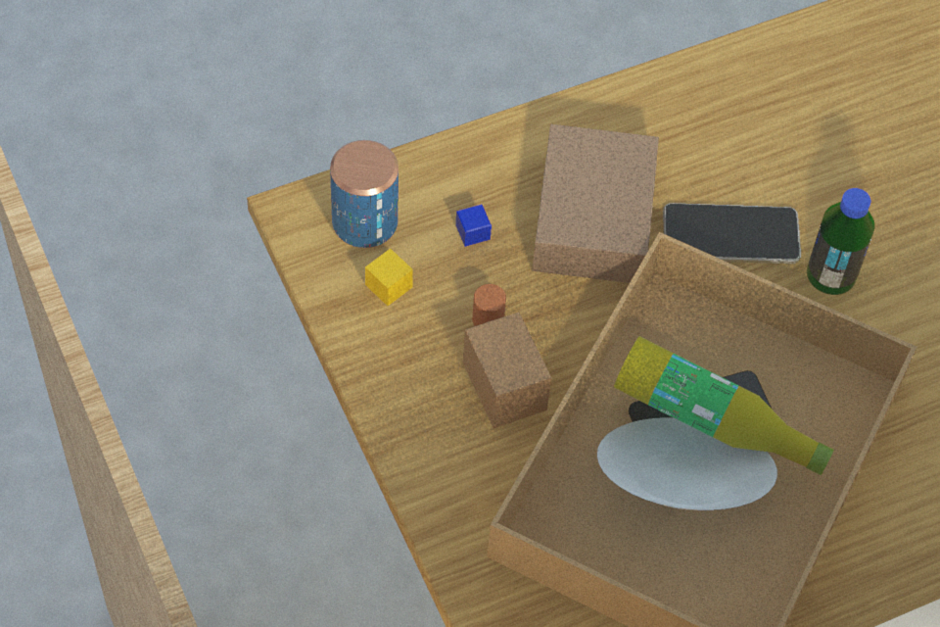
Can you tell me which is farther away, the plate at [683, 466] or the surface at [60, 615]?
The surface at [60, 615]
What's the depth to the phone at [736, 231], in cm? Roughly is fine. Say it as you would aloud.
Two hundred thirty-four centimetres
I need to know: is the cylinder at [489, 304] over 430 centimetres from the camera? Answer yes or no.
No
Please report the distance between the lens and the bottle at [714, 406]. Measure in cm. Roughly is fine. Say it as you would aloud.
Two hundred thirteen centimetres
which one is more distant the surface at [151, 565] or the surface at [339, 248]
The surface at [339, 248]
